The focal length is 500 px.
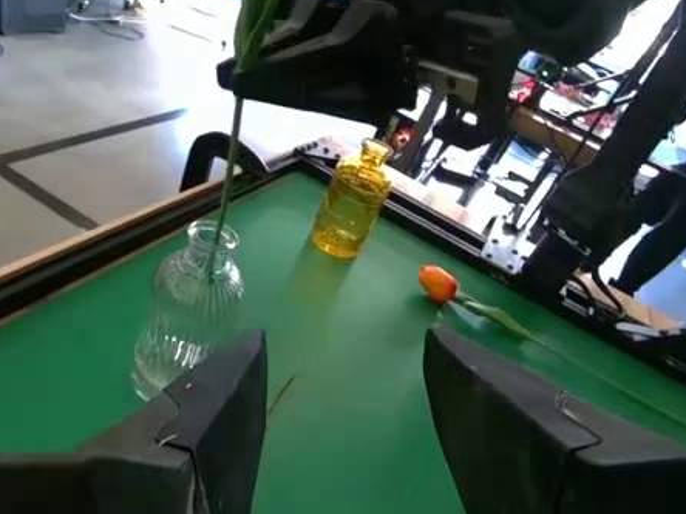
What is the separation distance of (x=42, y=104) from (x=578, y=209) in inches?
97.61

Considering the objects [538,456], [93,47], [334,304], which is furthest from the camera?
[93,47]

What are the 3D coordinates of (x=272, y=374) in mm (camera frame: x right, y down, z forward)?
(-56, 93, 391)

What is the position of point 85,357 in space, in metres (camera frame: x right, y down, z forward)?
(-0.180, 0.070, 0.334)

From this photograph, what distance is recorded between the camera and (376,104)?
0.861ft

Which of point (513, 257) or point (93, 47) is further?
point (93, 47)

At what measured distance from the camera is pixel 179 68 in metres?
3.317

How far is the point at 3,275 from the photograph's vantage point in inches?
13.28

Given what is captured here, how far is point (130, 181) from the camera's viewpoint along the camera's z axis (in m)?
2.048

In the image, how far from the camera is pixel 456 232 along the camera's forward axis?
0.720 m

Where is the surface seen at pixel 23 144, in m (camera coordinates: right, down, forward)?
(-1.322, -0.469, 1.961)

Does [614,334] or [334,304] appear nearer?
[334,304]

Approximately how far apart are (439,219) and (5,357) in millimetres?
560

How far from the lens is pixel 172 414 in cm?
6.4

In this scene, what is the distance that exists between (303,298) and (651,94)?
40.6 cm

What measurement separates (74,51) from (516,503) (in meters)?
3.527

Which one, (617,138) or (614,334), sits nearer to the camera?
(617,138)

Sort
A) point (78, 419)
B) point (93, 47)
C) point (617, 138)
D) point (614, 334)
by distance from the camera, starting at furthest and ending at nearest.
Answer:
point (93, 47), point (614, 334), point (617, 138), point (78, 419)

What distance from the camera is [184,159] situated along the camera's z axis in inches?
93.14

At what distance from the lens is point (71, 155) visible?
202.5cm

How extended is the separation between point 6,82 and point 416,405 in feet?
8.896

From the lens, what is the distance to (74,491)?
3.3 cm

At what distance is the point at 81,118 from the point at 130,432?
2654 mm
